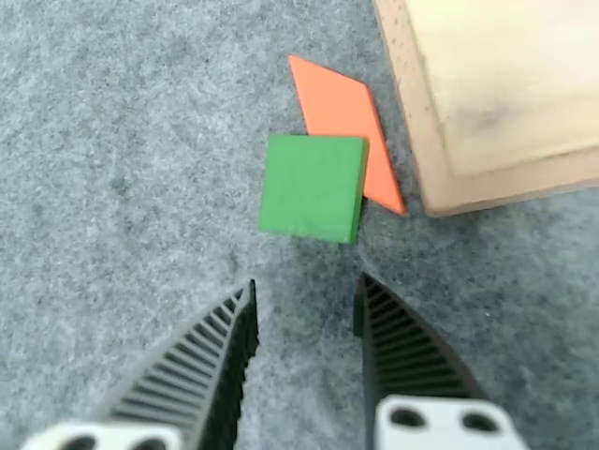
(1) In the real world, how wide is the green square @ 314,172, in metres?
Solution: 0.034 metres
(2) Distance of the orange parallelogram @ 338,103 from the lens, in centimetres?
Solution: 15.4 centimetres
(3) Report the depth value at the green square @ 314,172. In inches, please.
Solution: 5.7 inches
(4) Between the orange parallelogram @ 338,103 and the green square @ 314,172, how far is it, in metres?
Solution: 0.030 metres
